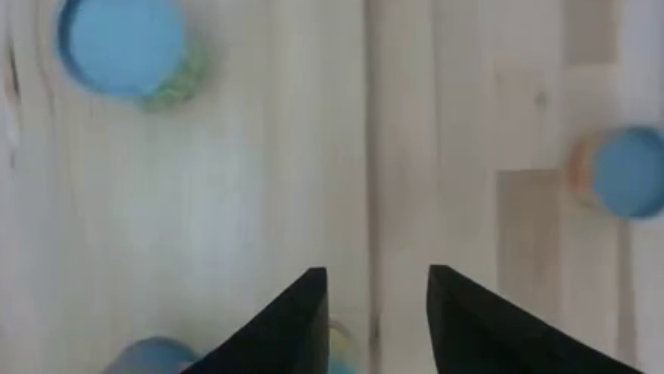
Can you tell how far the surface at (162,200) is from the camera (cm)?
31.1cm
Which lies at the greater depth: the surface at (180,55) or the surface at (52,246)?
The surface at (52,246)
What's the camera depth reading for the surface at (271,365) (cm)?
6.3cm
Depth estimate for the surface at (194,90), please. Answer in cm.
30.9cm
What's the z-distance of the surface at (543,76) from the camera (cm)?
35.3cm
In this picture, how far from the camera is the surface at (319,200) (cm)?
31.1cm
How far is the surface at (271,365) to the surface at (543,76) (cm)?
34.7cm
